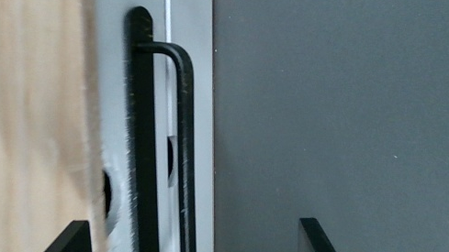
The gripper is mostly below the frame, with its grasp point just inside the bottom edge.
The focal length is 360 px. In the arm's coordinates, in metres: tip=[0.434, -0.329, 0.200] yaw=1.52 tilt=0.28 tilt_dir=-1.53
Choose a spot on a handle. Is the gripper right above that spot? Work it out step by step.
Handle: pixel (183, 169)
Where the gripper would land: (266, 145)
Gap right in the image ≈ -0.027 m
Gap up in the image ≈ 0.019 m, ignoring height (the point only appears below the landing spot because of the viewpoint)
Image right, in the arm's axes = (cos(yaw), sin(yaw)) = (cos(1.52), sin(1.52)) = (0.051, 0.999)
Image up, in the arm's axes = (-sin(yaw), cos(yaw)) = (-0.999, 0.051)
Move = gap right × image right + gap up × image up = -0.027 × (0.051, 0.999) + 0.019 × (-0.999, 0.051) = (-0.020, -0.026) m
Goal = tip + move = (0.434, -0.329) + (-0.020, -0.026) = (0.414, -0.355) m
Distance to move = √((-0.020)² + (-0.026)²) = 0.033 m
Lined up (within 0.02 m)? 0.033 ≥ 0.02, so no
